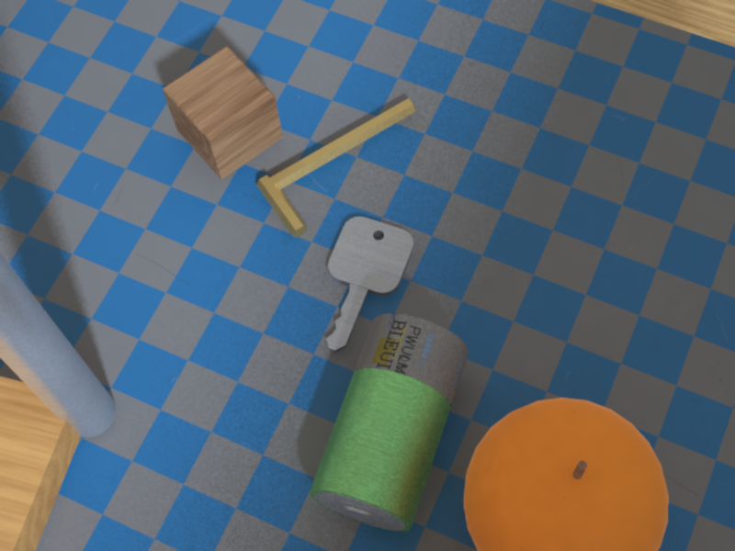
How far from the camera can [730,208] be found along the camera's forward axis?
393mm

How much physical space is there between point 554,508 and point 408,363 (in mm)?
67

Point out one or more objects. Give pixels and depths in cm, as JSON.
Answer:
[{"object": "block", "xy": [224, 112], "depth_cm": 38.4}, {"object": "battery", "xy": [390, 422], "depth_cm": 32.9}]

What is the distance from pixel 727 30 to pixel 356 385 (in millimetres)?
1206

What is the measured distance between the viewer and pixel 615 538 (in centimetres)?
29.5

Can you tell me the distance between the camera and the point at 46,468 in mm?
341

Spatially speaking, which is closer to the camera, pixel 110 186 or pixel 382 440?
pixel 382 440

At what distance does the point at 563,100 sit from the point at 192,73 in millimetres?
140

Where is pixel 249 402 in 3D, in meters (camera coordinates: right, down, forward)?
(-0.040, 0.043, 0.368)

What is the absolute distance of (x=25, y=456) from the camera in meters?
0.34

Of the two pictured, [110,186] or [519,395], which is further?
[110,186]

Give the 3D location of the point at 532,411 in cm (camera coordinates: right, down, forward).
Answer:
(4.8, 4.0, 31.6)

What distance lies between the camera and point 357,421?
332 mm

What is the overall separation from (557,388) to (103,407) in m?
0.15

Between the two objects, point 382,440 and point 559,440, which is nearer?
point 559,440

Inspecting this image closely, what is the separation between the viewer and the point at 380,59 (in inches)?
16.79

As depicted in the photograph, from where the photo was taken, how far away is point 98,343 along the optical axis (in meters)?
0.38

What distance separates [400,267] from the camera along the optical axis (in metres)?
0.38
